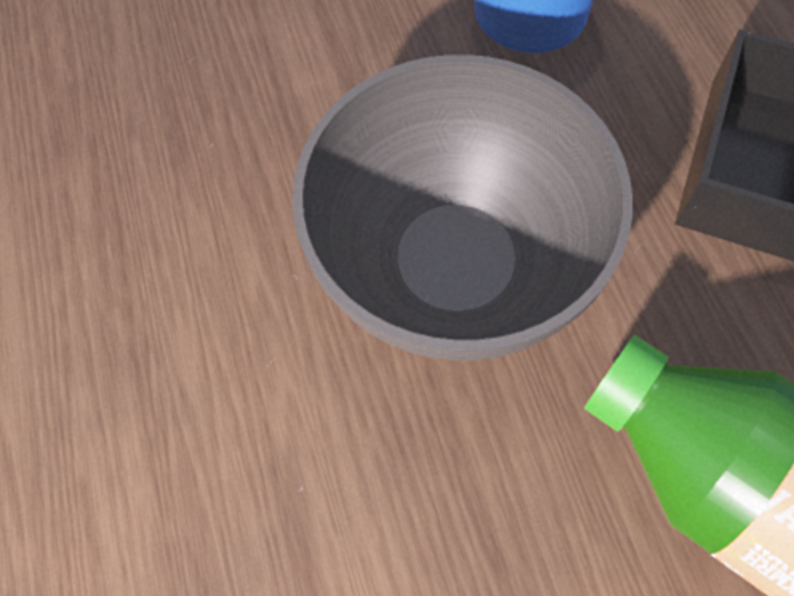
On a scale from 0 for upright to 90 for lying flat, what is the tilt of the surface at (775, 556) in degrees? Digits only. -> 33
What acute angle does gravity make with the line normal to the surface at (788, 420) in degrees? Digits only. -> 15
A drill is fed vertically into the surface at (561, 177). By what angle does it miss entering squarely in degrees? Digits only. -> 58
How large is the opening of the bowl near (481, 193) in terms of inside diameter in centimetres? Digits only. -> 10.9
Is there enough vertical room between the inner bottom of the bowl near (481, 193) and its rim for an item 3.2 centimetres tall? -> yes
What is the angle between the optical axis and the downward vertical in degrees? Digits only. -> 23
